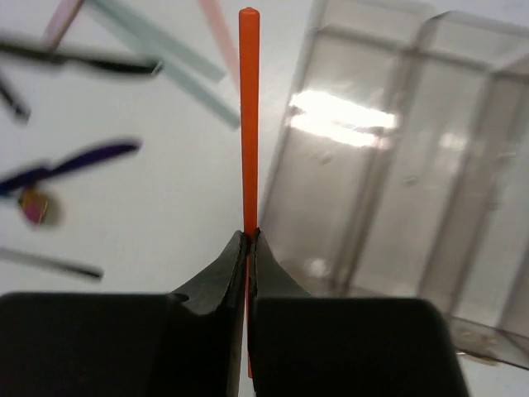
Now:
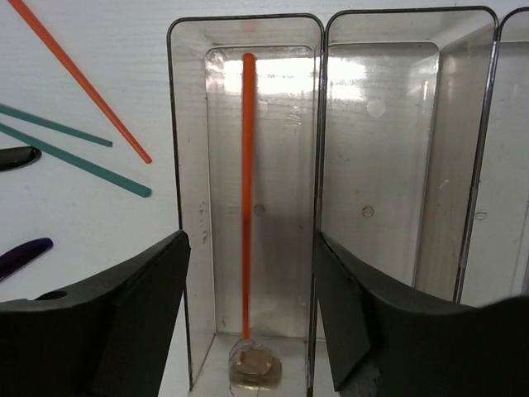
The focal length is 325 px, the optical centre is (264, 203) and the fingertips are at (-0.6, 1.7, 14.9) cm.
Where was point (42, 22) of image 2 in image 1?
out of view
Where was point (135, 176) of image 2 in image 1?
[234, 109]
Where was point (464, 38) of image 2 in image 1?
[515, 63]
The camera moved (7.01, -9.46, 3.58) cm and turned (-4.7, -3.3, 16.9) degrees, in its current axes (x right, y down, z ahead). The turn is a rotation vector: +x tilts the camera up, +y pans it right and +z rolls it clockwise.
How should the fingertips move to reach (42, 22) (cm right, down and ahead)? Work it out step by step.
Same point in image 1: out of view, so can't triangulate
Depth ≈ 22.3 cm
Right of the camera ≈ -15.5 cm
Down from the camera ≈ -12.6 cm
Offset = (right, down, depth) − fingertips = (-15.5, -12.6, 22.3) − (-0.6, 1.7, 14.9) = (-14.9, -14.3, 7.4) cm
Would closing now pinch that exact spot? no
